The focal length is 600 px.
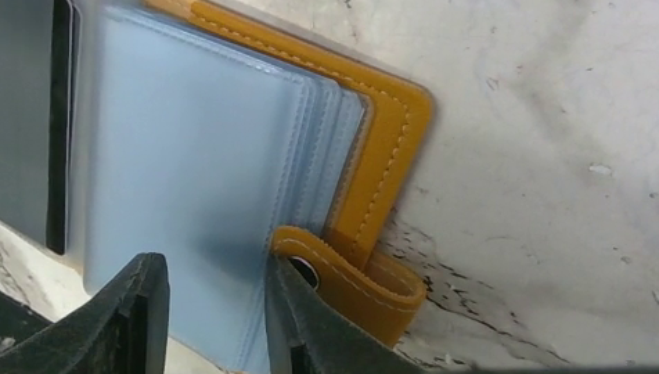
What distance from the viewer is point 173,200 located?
0.15 metres

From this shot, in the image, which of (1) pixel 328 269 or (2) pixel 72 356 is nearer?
(2) pixel 72 356

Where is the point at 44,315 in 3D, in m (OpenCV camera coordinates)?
(-0.111, 0.050, 0.220)

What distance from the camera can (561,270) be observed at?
0.13m

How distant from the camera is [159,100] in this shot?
139 millimetres

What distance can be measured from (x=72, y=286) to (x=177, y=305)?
61 millimetres

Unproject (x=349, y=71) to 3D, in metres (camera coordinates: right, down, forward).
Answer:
(0.004, -0.024, 0.127)

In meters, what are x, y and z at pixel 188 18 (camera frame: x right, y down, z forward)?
(-0.032, -0.039, 0.135)

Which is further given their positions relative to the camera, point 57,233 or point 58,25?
point 57,233

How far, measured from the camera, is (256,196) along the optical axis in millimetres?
139

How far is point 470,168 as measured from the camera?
0.13m

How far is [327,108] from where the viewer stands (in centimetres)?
12.6

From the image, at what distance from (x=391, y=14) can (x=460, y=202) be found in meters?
0.04

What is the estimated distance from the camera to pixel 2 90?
162 millimetres

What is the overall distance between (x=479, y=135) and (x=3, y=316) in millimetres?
211

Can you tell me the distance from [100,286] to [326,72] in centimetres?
10.1

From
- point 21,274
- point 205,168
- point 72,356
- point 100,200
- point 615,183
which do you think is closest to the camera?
point 72,356

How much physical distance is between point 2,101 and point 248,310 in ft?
0.31

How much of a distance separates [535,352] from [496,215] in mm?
35

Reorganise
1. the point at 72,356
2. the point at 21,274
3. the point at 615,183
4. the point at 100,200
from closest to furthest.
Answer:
1. the point at 72,356
2. the point at 615,183
3. the point at 100,200
4. the point at 21,274

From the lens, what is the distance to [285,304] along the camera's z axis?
0.354 ft

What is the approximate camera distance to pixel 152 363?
0.381ft

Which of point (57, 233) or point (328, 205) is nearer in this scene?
point (328, 205)
